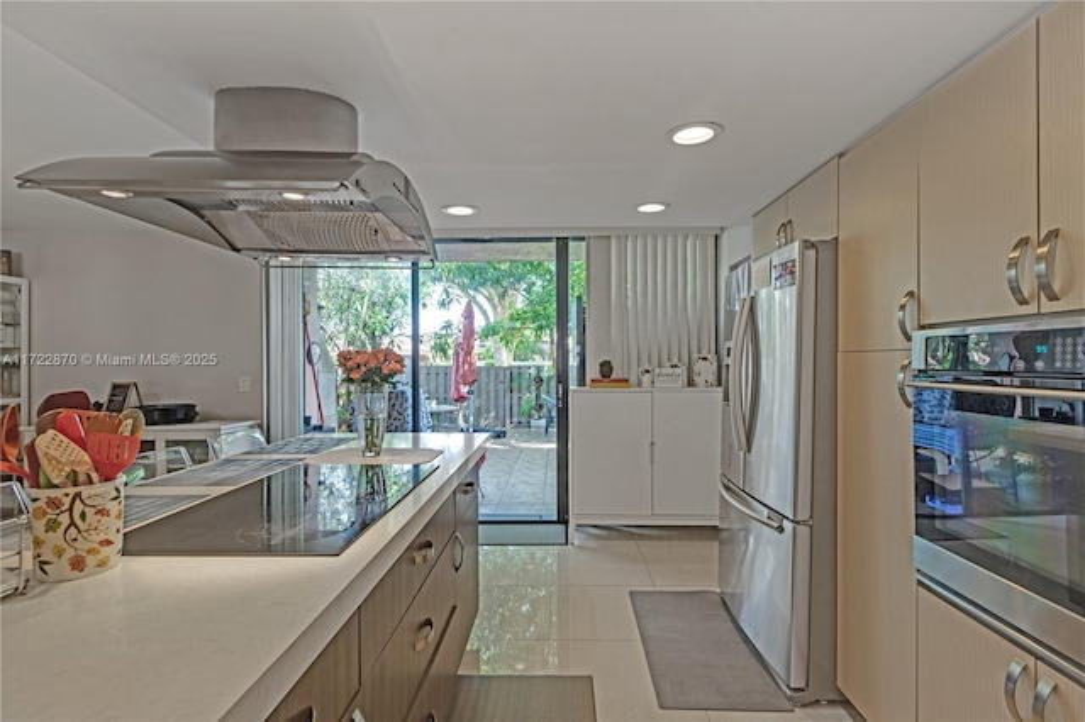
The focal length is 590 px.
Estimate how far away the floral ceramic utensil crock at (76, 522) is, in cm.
100.8
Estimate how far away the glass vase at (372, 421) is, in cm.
242.0
